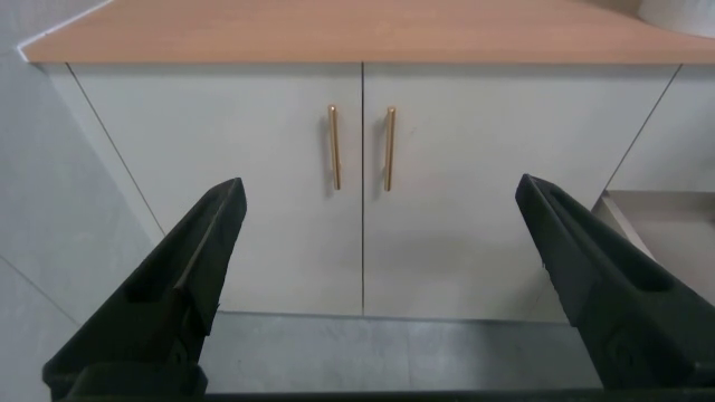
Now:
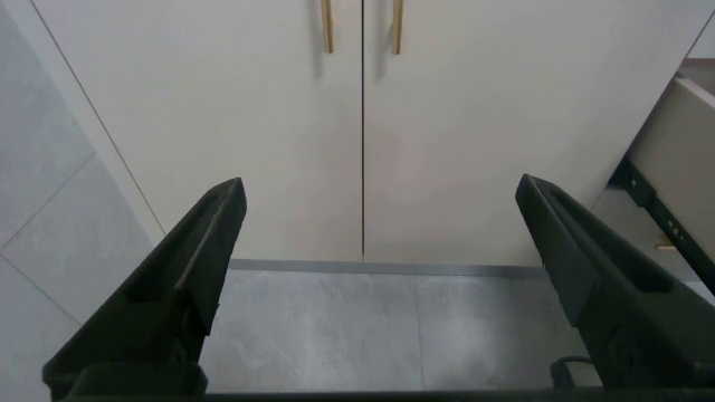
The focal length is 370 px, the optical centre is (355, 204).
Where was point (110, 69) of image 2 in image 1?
[167, 191]
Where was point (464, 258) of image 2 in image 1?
[447, 313]
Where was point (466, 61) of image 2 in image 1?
[441, 190]
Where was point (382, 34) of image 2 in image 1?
[377, 174]
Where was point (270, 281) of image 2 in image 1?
[283, 326]
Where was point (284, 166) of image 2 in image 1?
[299, 251]
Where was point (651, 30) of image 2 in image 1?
[578, 175]
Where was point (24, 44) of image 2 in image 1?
[106, 177]
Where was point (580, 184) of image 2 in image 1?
[537, 266]
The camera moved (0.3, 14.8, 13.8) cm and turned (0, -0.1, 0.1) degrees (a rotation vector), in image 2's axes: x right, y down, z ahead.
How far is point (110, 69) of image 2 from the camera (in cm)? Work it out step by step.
Match in image 1: (167, 191)
Lens distortion: small
With the camera's turn undone = (167, 191) rotated by (0, 0.1, -0.1) degrees = (168, 191)
Parallax in y = 191 - 69 = 122 px
Pixels from centre = 191 - 204 = -13 px
Depth = (focal length * move down - pixels from centre * move ahead) / parallax = (370 * 14.8 - (-13) * 13.8) / 122 = (5476 - (-179.4)) / 122 = 5655.4 / 122 = 46.4 cm
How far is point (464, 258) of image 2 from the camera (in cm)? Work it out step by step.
Match in image 1: (447, 313)
Lens distortion: small
With the camera's turn undone = (447, 313) rotated by (0, 0.1, -0.1) degrees = (448, 313)
Parallax in y = 313 - 258 = 55 px
Pixels from centre = 313 - 204 = 109 px
Depth = (focal length * move down - pixels from centre * move ahead) / parallax = (370 * 14.8 - 109 * 13.8) / 55 = (5476 - 1504.2) / 55 = 3971.8 / 55 = 72.2 cm
